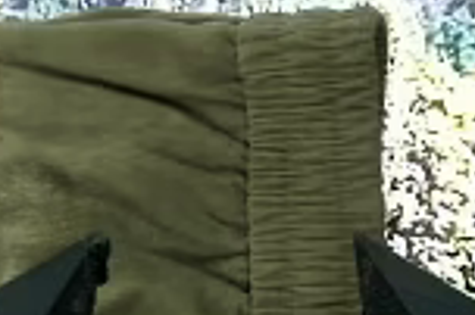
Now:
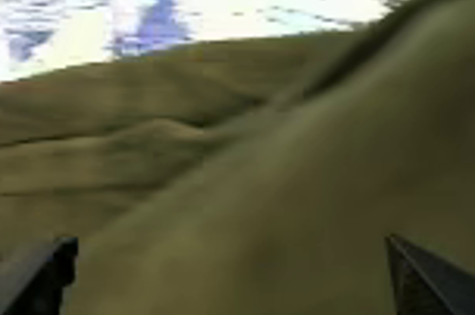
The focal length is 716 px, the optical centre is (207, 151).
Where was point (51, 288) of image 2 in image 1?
on the gripper
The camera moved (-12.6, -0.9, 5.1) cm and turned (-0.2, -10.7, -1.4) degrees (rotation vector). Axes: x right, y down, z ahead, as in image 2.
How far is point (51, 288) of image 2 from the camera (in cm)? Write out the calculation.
Match in image 1: it moves with the camera, so can't triangulate
Depth ~ 14.9 cm
